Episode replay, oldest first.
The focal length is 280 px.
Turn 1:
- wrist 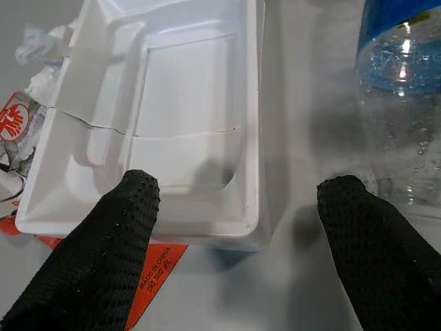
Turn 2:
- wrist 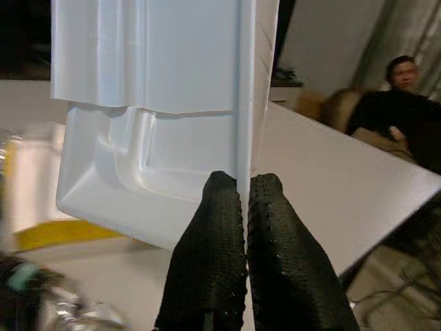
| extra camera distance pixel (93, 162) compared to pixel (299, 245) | 9 centimetres. |
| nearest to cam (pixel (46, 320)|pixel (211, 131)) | Pixel (211, 131). |
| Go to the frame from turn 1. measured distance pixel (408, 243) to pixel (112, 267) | 7 centimetres. |
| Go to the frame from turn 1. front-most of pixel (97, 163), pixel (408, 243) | Pixel (408, 243). |
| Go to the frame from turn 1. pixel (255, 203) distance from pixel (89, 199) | 9 centimetres. |
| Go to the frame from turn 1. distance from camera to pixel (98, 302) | 6 centimetres. |
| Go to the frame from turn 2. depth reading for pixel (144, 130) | 16 centimetres. |
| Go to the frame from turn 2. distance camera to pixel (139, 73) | 15 centimetres. |
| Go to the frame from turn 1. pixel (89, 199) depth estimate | 14 centimetres. |
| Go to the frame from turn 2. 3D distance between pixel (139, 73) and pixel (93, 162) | 6 centimetres. |
